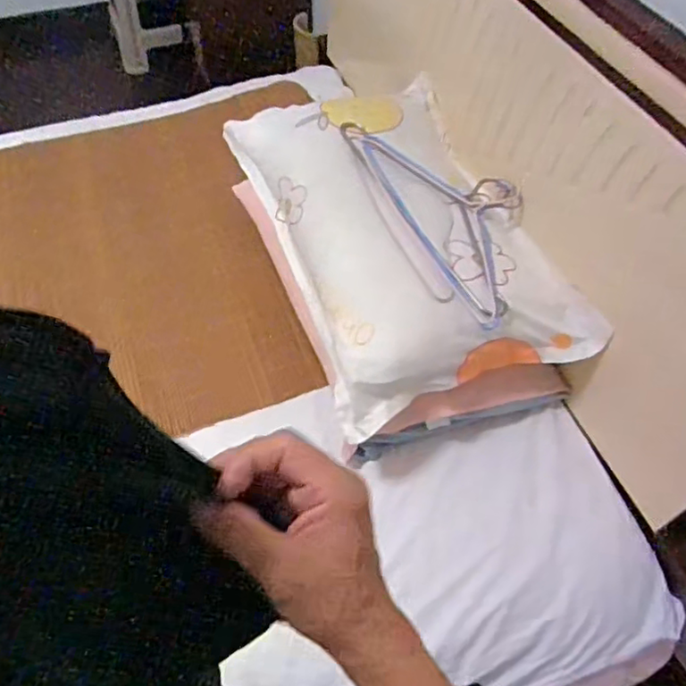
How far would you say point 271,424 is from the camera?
3.439 feet

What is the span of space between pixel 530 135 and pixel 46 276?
3.911 ft

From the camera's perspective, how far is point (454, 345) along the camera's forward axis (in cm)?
88.5

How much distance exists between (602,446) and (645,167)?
43.4cm

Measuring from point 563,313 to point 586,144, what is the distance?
0.260 m

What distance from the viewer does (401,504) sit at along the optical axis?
3.146 ft

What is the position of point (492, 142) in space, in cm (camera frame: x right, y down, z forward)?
(27.4, -36.7, 111.2)

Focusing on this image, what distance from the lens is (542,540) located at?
2.955 ft

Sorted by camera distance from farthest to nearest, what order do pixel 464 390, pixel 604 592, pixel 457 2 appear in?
pixel 457 2 → pixel 464 390 → pixel 604 592

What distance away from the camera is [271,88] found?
1695 mm

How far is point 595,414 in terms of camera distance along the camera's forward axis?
98.2cm

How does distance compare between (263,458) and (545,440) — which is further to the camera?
(545,440)

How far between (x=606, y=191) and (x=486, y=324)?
0.264 metres

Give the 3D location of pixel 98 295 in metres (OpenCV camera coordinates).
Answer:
(-0.642, -0.126, 1.599)

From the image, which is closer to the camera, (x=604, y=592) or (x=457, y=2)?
(x=604, y=592)

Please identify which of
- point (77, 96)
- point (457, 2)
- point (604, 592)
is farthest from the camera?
point (77, 96)

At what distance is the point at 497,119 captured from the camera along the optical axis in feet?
3.577

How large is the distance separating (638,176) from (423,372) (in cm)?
40.3

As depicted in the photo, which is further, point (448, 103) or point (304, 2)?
point (304, 2)

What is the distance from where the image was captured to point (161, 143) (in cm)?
170.6

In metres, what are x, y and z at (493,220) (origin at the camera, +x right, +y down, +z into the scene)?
(0.269, -0.219, 1.086)

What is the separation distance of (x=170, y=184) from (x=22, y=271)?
1.556 feet

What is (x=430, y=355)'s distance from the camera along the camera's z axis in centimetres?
87.8
